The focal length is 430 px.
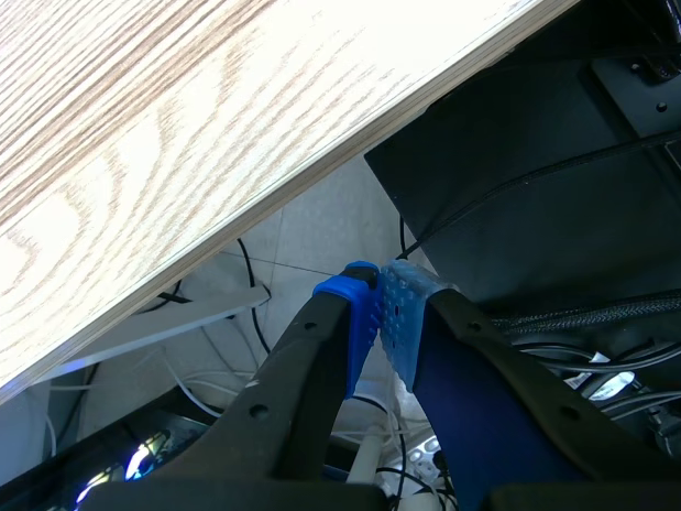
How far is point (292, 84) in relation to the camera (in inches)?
4.05

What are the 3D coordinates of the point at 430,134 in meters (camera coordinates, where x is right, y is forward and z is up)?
(0.065, 0.314, 0.087)

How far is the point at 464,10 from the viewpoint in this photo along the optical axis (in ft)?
0.302

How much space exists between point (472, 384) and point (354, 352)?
33 mm

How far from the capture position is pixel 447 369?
9.0 centimetres

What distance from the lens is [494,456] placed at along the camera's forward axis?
7.4 cm

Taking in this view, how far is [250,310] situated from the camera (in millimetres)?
980

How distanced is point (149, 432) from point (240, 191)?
959mm

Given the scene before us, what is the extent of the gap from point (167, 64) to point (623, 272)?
28.7cm

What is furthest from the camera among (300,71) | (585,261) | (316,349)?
(585,261)

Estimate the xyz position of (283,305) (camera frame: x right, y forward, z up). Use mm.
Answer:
(-124, 945, -109)

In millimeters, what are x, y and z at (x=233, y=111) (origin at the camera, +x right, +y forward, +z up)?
(-26, 107, 35)

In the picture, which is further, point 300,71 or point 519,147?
point 519,147

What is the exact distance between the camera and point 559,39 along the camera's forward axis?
277 mm

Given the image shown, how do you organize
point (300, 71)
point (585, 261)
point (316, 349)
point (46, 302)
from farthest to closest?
point (585, 261) → point (46, 302) → point (300, 71) → point (316, 349)

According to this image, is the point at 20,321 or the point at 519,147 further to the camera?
the point at 519,147

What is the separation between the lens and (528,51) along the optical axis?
28.4cm

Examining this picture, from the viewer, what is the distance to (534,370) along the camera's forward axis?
0.073m

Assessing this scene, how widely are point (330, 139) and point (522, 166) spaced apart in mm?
230

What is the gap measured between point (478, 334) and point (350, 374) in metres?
0.035

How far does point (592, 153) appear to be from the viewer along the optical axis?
276mm

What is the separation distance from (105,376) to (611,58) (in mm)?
1256

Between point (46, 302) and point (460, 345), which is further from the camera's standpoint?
point (46, 302)
